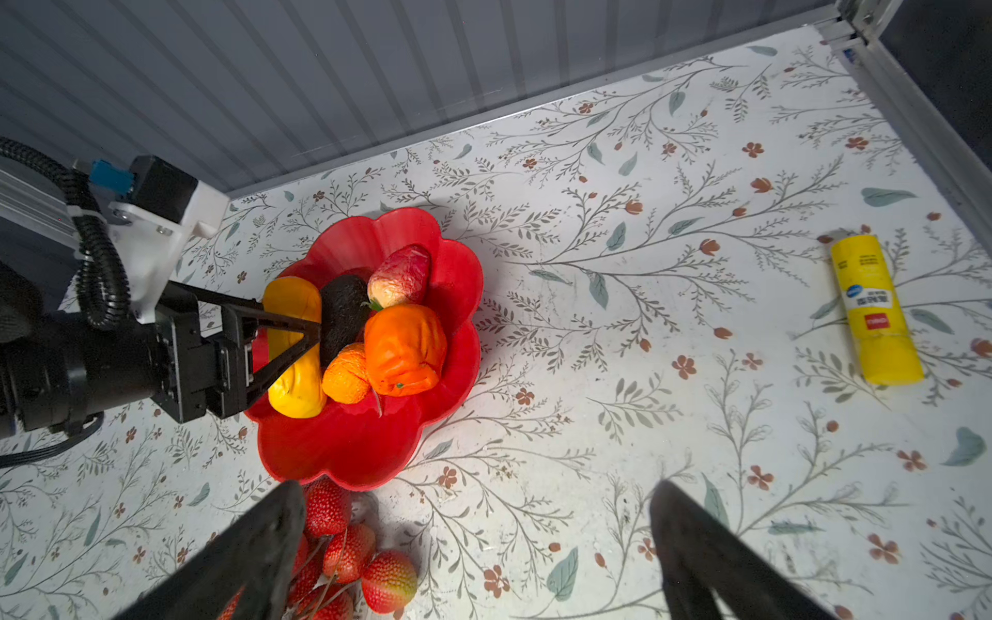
Prompt: Moving the red scalloped fruit bowl at (354,446) toward the small yellow tube at (874,311): is that a move to the left or to the right in this view?
Response: right

Prompt: Benchmarked against the dark avocado at (341,316), is the small yellow tube at (874,311) farther or closer from the viewer's standpoint?
Response: closer

Prompt: In which horizontal direction in the image should the gripper be moved to increase its clearance from the blocky orange fruit at (404,349)?
Response: right

Prompt: Starting from the red scalloped fruit bowl at (354,446), which way in the image do you go to reach the small yellow tube at (874,311): up or down?
Response: up

